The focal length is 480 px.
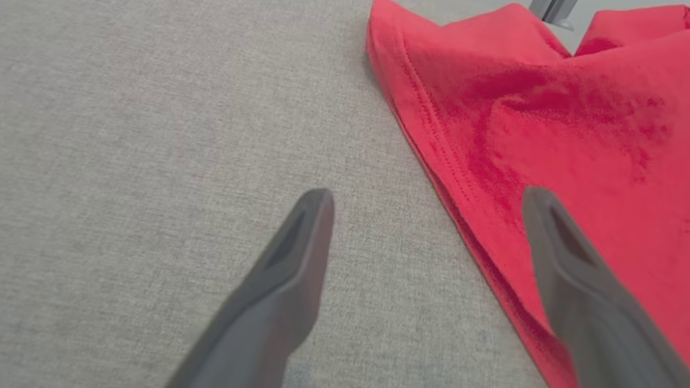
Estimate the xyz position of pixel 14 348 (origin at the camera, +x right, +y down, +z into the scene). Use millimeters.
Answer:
(-97, 45, 165)

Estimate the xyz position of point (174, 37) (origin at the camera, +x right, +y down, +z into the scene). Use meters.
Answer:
(-0.088, -0.082, 0.262)

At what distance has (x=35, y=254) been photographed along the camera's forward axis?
0.18 m

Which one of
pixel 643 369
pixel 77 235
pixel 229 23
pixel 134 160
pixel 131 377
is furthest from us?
pixel 229 23

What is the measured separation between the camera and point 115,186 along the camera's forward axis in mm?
201

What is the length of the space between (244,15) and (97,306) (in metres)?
0.18

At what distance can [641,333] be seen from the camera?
6.4 cm

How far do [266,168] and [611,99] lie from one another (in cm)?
17.2

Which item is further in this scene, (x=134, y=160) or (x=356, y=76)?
(x=356, y=76)

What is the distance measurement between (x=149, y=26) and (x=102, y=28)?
0.02m

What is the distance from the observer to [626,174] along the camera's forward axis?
220 millimetres

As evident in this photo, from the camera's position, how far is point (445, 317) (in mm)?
190

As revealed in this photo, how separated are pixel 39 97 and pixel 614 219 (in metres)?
0.26

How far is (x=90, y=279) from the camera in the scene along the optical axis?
0.18 m

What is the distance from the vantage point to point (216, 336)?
0.255 ft

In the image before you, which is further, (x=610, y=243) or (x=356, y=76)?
(x=356, y=76)

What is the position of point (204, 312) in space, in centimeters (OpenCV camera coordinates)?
(-4.6, 3.9, 17.9)

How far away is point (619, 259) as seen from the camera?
20.0 centimetres

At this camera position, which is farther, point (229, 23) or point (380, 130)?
point (229, 23)

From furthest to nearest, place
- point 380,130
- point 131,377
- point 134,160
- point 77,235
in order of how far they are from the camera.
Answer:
1. point 380,130
2. point 134,160
3. point 77,235
4. point 131,377

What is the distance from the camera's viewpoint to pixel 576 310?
7.3 cm

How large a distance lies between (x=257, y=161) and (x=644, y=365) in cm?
18.0

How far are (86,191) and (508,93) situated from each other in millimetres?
190
